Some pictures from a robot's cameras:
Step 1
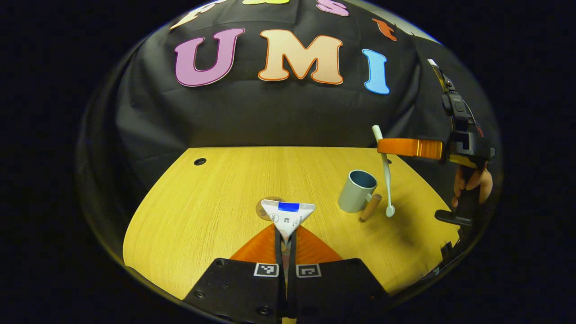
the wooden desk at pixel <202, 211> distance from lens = 295 mm
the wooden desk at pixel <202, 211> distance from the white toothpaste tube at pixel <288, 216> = 280 mm
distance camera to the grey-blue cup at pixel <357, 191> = 286 mm
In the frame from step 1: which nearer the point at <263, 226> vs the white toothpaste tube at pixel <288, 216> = The white toothpaste tube at pixel <288, 216>
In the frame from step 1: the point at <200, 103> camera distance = 435 mm
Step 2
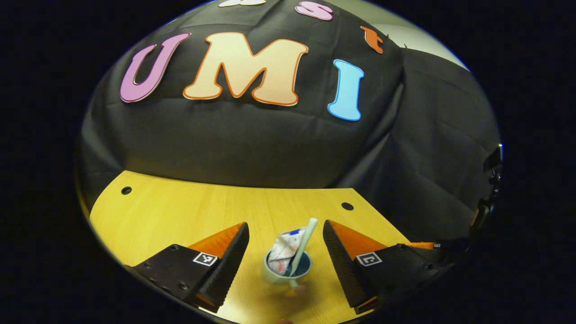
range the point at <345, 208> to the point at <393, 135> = 483 mm
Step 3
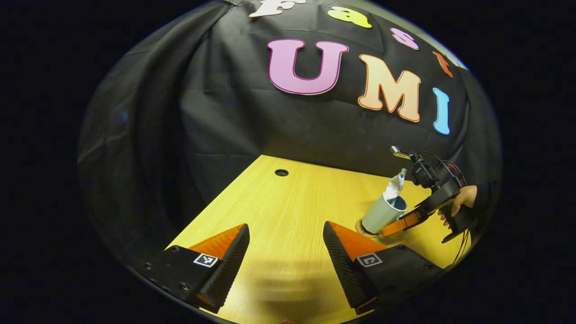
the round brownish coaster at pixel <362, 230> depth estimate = 291 mm
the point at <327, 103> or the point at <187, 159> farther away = The point at <187, 159>
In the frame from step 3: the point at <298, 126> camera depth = 544 mm
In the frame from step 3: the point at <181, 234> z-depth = 208 mm
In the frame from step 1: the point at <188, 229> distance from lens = 237 mm
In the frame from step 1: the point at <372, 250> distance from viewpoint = 221 mm
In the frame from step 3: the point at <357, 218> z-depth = 337 mm
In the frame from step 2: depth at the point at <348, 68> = 392 mm
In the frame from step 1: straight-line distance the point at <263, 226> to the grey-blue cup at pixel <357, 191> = 225 mm
